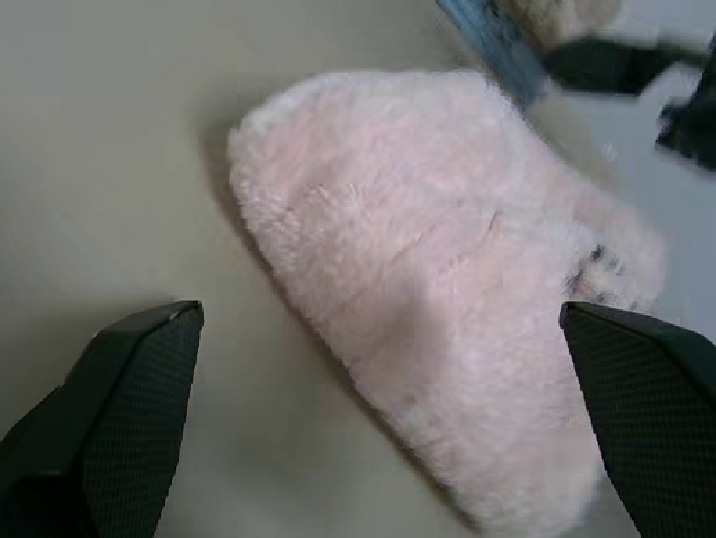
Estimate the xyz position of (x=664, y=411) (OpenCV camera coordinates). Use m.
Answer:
(0.041, 0.019, 0.075)

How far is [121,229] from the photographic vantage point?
0.10 meters

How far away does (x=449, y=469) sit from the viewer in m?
0.13

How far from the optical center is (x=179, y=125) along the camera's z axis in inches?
4.86

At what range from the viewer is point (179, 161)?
0.12m

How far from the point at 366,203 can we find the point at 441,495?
0.07m

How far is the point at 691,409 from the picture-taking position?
69 mm

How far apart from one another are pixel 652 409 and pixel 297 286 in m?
0.07

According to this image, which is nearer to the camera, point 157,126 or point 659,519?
point 659,519

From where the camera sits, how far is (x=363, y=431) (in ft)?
0.40

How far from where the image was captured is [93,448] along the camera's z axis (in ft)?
0.19

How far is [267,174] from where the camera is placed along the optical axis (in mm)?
125

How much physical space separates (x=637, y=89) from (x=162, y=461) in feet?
0.97

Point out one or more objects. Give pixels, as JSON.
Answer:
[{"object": "dark logo", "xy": [593, 264]}]

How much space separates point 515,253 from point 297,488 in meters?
0.08

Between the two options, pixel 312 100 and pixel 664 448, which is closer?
pixel 664 448

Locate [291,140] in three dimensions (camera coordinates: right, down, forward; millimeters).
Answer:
(-15, -30, 127)

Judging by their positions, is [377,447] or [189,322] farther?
[377,447]
